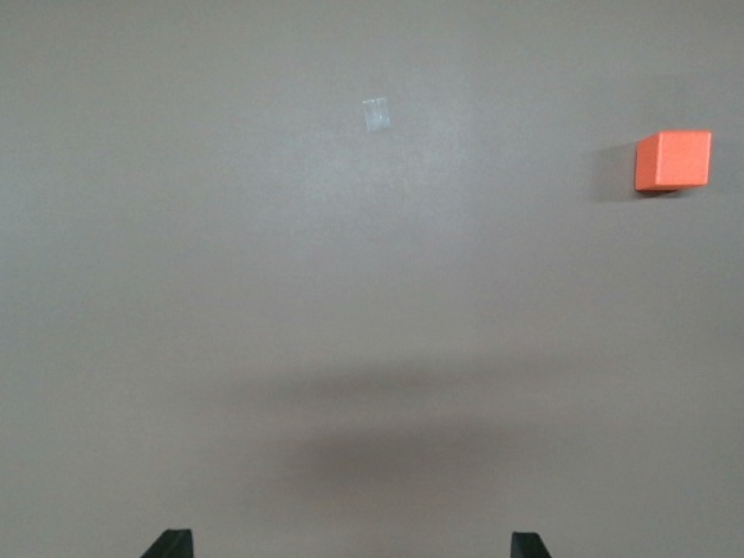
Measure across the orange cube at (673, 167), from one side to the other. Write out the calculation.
Physical span: about 5.3 cm
Opposite edges: (673, 131), (673, 189)
Span in the image = 189 - 131 = 58 px
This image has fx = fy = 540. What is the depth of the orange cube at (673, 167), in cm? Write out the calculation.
Depth = focal length * physical span / span in the image = 540 * 5.3 / 58 = 49.3 cm
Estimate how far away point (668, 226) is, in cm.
55.8
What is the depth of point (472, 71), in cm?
53.5
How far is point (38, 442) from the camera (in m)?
0.605
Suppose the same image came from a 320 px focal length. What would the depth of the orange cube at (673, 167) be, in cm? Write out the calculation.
Depth = focal length * physical span / span in the image = 320 * 5.3 / 58 = 29.2 cm
